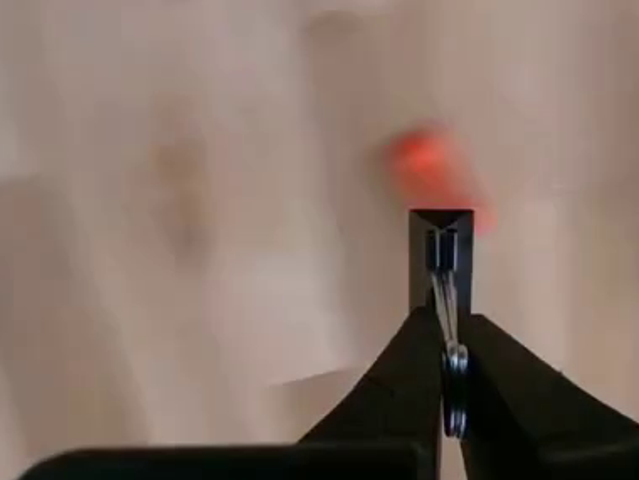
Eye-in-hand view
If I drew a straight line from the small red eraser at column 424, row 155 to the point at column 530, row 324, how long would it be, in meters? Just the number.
0.097
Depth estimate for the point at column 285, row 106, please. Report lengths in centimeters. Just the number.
21.7
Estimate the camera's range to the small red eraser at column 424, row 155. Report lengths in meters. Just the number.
0.227
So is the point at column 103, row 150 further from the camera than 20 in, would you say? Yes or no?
no
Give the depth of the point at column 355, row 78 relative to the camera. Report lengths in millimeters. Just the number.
219
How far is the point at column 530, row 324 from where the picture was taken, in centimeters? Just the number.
25.0
